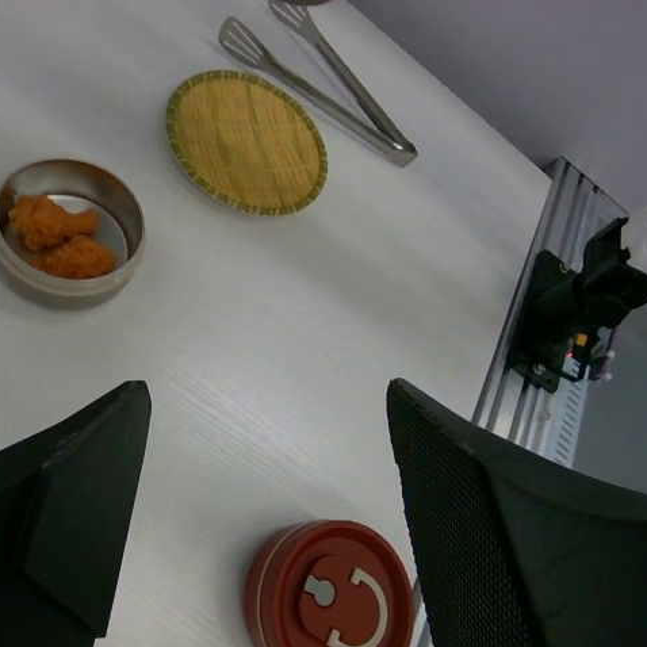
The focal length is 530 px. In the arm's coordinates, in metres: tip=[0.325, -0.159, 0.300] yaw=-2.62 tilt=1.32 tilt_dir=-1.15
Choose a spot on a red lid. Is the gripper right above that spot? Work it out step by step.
Red lid: pixel (326, 581)
Where the gripper would land: (125, 499)
Gap right in the image ≈ 0.138 m
Gap up in the image ≈ -0.054 m
Image right, in the arm's axes = (cos(yaw), sin(yaw)) = (cos(-2.62), sin(-2.62)) = (-0.867, -0.498)
Image up, in the arm's axes = (-sin(yaw), cos(yaw)) = (0.498, -0.867)
Move = gap right × image right + gap up × image up = 0.138 × (-0.867, -0.498) + (-0.054) × (0.498, -0.867) = (-0.147, -0.022) m
Goal = tip + move = (0.325, -0.159) + (-0.147, -0.022) = (0.178, -0.181) m
Distance to move = √((-0.147)² + (-0.022)²) = 0.149 m
Lined up (within 0.02 m)? 0.149 ≥ 0.02, so no
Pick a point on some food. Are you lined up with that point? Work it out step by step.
Food: pixel (83, 257)
Where the gripper would land: (125, 499)
Gap right in the image ≈ -0.056 m
Gap up in the image ≈ 0.169 m
Image right, in the arm's axes = (cos(yaw), sin(yaw)) = (cos(-2.62), sin(-2.62)) = (-0.867, -0.498)
Image up, in the arm's axes = (-sin(yaw), cos(yaw)) = (0.498, -0.867)
Move = gap right × image right + gap up × image up = -0.056 × (-0.867, -0.498) + 0.169 × (0.498, -0.867) = (0.133, -0.119) m
Goal = tip + move = (0.325, -0.159) + (0.133, -0.119) = (0.458, -0.278) m
Distance to move = √(0.133² + (-0.119)²) = 0.178 m
Lined up (within 0.02 m)? 0.178 ≥ 0.02, so no
